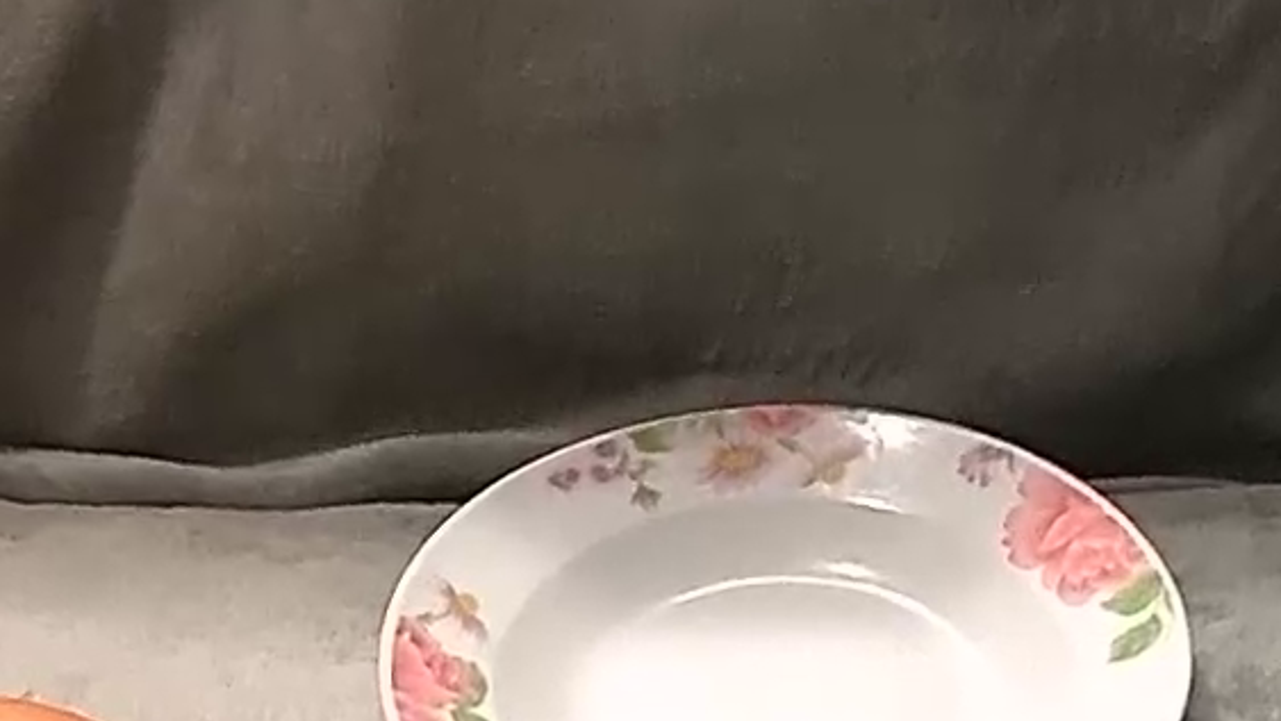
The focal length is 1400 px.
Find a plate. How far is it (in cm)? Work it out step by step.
Pixel: (1120, 619)
Edges: (379, 694), (1190, 644)
Size in the image = √((1190 - 379)² + (694 - 644)²) = 813 px
True size ≈ 17.3 cm
Distance from the camera = focal length · true size / size in the image = 1400 · 17.3 / 813 = 29.8 cm
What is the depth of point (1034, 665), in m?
0.31
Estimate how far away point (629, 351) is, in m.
0.40
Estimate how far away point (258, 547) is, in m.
0.38
